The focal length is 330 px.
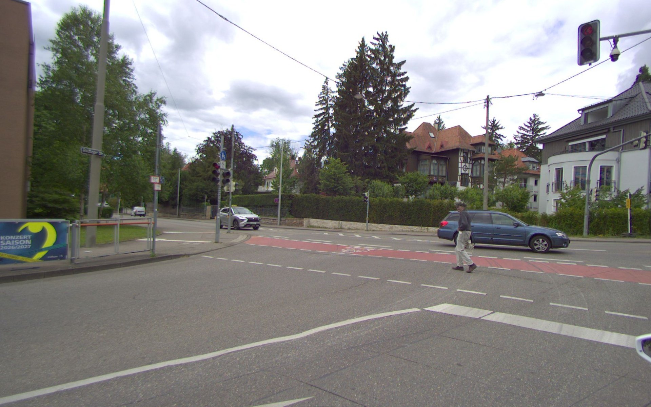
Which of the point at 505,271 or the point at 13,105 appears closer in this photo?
the point at 505,271

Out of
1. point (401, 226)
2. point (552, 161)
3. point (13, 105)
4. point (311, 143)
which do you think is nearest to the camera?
point (13, 105)

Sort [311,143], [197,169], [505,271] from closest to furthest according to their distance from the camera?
[505,271] → [197,169] → [311,143]

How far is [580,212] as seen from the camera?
24516 millimetres

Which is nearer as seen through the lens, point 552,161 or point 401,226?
point 401,226

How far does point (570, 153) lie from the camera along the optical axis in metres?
32.8

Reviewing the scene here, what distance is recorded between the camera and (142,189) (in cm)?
1919

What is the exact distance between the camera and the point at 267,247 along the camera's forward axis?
38.3 ft

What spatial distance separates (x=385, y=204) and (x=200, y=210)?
32.4 meters

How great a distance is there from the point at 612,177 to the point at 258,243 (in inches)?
1371

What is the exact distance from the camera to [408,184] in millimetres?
38428

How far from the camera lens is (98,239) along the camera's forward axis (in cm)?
1178

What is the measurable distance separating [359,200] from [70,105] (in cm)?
2179

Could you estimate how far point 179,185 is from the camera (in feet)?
196

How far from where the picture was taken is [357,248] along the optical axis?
11.5 meters

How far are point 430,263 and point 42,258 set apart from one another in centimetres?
937

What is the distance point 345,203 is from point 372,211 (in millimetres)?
2933

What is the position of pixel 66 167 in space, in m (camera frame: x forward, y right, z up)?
(16.21, -12.70, 1.82)

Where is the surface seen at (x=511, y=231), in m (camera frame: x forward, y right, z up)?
(12.64, 6.95, -0.92)

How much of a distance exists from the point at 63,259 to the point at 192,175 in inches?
1922

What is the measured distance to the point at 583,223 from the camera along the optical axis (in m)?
23.0

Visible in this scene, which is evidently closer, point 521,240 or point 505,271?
point 505,271

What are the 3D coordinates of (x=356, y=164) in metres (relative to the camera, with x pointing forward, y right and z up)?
(41.79, 3.56, 5.03)
